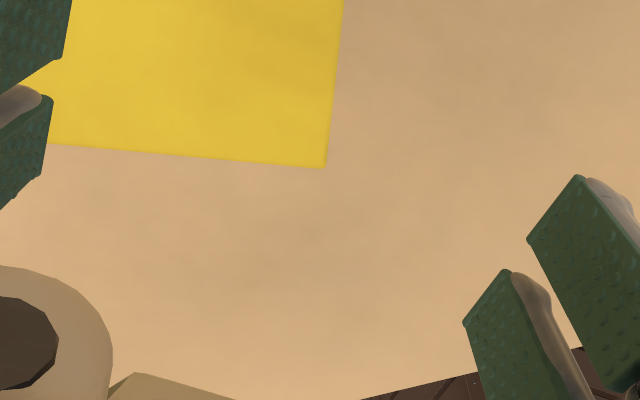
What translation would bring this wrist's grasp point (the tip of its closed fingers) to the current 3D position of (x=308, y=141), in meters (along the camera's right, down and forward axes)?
(-0.001, -0.016, 0.088)

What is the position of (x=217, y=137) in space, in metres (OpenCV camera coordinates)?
(-0.040, -0.024, 0.217)

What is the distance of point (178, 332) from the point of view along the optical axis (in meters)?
0.27

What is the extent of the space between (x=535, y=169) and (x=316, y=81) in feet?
0.31

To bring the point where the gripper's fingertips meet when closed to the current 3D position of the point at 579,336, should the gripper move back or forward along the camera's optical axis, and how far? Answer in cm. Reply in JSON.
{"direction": "back", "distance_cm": 2.1}

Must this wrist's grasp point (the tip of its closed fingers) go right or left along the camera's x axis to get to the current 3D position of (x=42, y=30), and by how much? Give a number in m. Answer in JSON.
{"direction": "left", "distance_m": 0.047}

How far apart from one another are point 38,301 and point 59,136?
198mm

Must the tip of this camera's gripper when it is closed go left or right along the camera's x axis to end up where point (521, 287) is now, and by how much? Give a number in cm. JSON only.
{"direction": "right", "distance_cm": 5.2}

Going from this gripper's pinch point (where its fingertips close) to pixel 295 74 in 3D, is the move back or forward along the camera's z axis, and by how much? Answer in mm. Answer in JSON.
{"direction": "forward", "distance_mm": 74}

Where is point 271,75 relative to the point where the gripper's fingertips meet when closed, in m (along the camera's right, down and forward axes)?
(-0.014, -0.039, 0.074)

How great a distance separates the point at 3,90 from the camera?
0.315 feet

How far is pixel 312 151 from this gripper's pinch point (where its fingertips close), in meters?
0.09

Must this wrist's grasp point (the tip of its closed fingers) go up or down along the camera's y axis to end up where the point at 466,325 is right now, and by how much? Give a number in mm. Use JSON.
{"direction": "down", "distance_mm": 40}

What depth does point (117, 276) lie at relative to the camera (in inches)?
10.07

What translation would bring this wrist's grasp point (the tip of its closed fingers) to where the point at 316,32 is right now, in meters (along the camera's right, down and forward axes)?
(0.002, -0.052, 0.066)

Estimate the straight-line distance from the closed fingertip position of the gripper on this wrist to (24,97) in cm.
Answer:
6.0

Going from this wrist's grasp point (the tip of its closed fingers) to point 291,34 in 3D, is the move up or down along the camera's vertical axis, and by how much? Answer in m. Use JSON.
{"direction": "up", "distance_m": 0.051}

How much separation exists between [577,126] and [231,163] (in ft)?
0.44

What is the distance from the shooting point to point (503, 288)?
13.7 centimetres

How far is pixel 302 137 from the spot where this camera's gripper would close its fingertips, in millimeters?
89
